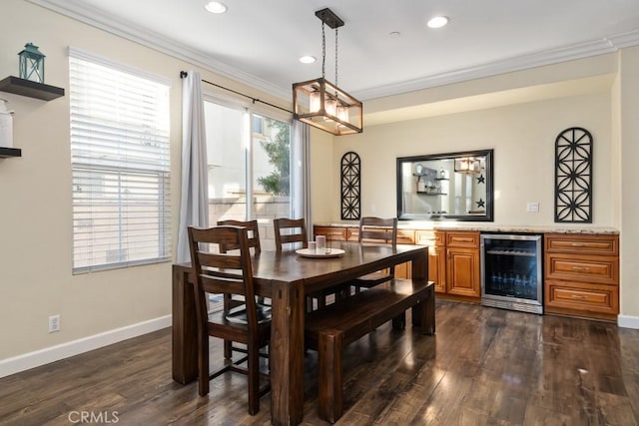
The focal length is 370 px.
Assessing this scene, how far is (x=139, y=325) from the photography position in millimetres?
3344

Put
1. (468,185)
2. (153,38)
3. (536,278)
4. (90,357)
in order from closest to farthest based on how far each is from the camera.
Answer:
(90,357)
(153,38)
(536,278)
(468,185)

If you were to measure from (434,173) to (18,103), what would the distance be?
4513 millimetres

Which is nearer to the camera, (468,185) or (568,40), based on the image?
(568,40)

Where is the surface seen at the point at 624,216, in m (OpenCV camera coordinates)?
(2.89, 0.04, 3.53)

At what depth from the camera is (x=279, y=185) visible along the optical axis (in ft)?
16.5

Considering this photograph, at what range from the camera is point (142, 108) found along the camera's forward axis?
3410 mm

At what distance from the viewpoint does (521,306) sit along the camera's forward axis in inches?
160

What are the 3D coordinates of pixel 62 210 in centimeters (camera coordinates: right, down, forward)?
(-196, -2, 284)

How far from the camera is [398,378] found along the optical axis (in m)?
2.46

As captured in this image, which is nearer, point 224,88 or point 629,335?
point 629,335

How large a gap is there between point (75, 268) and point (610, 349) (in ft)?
14.1

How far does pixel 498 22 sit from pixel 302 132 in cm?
269

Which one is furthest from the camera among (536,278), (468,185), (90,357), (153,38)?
(468,185)

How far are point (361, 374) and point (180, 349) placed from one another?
3.98 ft

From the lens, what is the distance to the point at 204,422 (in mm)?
1967

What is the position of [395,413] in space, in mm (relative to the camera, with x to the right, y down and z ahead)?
(419, 1102, 2045)

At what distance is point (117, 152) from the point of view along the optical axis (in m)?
3.22

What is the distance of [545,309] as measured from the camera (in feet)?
13.0

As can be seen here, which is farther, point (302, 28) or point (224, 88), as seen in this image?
point (224, 88)

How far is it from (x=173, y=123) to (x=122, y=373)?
225cm

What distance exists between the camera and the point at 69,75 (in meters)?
2.88

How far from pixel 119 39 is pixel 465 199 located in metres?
4.25
